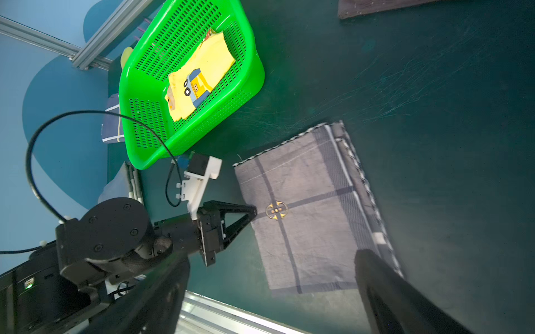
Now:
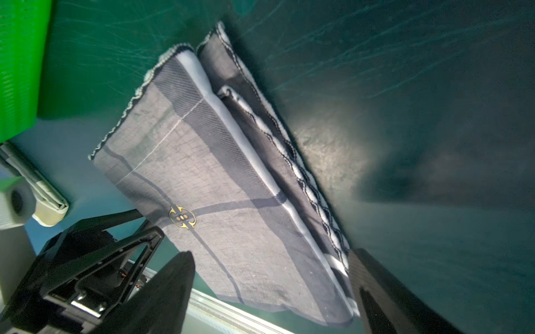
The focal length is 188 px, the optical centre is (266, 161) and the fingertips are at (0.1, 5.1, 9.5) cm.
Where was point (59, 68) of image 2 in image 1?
[220, 130]
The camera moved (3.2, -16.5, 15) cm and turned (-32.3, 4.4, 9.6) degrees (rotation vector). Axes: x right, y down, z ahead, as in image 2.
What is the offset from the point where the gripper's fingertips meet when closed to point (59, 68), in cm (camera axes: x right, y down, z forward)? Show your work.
Match in image 1: (220, 130)
Lens distortion: small
Without the rotation = (220, 130) rotated by (32.3, -4.4, -9.6) degrees = (170, 6)
Parallax in x = 170 − 59 = 111 px
Pixels from centre = 170 − 266 = -96 px
Depth = (focal length × move right − pixels from centre × move ahead) ÷ parallax = (188 × 3.2 − (-96) × 15) ÷ 111 = (601.6 − (-1440)) ÷ 111 = 2041.6 ÷ 111 = 18.4 cm
Right of the camera ≈ -20.4 cm
Down from the camera ≈ -8.5 cm
From the fingertips = (right, down, depth) − fingertips = (-20.4, -8.5, 18.4) − (0.1, 5.1, 9.5) = (-20.5, -13.6, 8.9) cm
Between the fingers? no
